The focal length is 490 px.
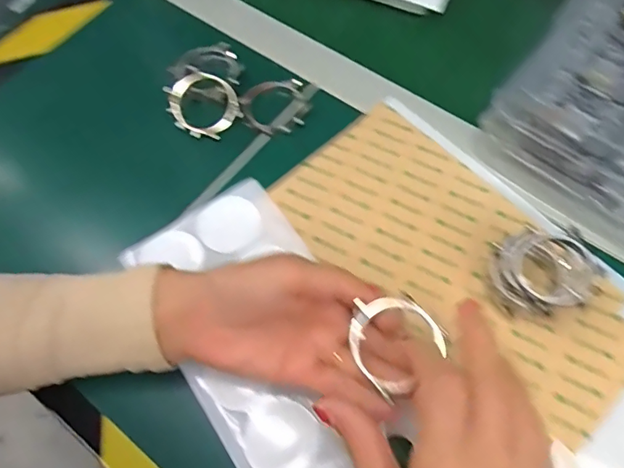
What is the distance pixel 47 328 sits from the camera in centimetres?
27.2

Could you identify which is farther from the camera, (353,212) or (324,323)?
(353,212)

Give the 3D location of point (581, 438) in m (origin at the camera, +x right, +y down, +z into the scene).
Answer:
(0.157, 0.120, 0.286)

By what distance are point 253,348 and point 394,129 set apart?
209 mm

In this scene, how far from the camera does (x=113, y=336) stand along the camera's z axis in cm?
27.4

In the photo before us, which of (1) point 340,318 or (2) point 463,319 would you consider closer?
(2) point 463,319

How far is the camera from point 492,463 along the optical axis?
19.1cm

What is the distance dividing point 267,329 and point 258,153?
16.2cm

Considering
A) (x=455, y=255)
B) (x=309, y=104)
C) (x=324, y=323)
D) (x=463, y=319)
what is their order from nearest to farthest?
(x=463, y=319) → (x=324, y=323) → (x=455, y=255) → (x=309, y=104)

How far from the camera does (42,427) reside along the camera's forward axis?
3.411 feet

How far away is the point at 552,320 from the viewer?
317mm

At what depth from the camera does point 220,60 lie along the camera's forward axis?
1.359ft

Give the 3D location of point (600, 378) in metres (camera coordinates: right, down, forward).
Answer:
(0.178, 0.089, 0.302)

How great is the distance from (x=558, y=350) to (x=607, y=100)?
185 millimetres

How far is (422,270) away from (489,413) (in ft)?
0.454

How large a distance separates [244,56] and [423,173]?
180mm

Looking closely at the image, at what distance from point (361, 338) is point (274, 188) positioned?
5.82 inches

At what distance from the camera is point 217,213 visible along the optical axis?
1.169 ft

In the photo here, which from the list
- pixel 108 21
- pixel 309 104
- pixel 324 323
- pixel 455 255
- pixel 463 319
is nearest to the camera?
pixel 463 319

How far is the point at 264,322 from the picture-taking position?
267 mm

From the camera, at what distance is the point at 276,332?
26.9 cm

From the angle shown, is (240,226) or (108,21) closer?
(240,226)

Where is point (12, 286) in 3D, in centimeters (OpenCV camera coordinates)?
(-17.2, 3.0, 28.1)
